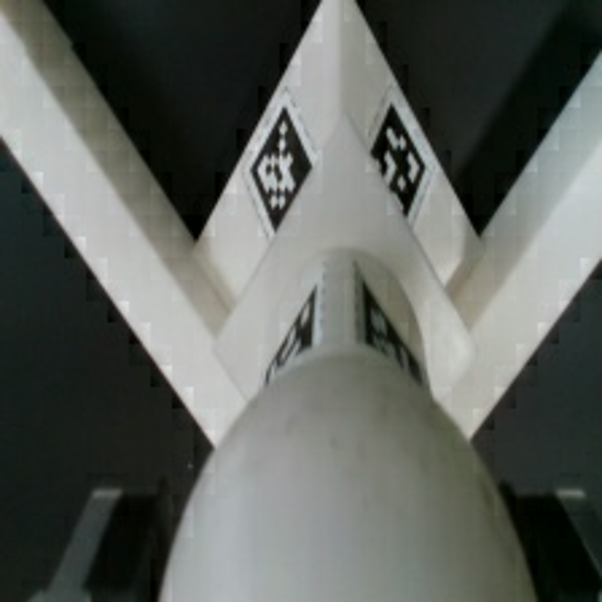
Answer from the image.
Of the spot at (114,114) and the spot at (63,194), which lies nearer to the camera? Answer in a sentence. Of the two, the spot at (114,114) and the spot at (63,194), the one nearest the camera is the spot at (63,194).
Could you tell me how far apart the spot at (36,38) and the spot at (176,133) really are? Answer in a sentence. The distance from the spot at (36,38) to the spot at (176,133) is 52 mm.
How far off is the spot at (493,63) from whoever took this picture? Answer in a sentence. Relative to the camera, the spot at (493,63) sits at a depth of 171 mm.
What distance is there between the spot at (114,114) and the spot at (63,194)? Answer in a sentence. Between the spot at (114,114) and the spot at (63,194), the distance is 33 mm.
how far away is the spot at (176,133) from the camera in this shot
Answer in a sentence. The camera sees the spot at (176,133) at a depth of 179 mm.
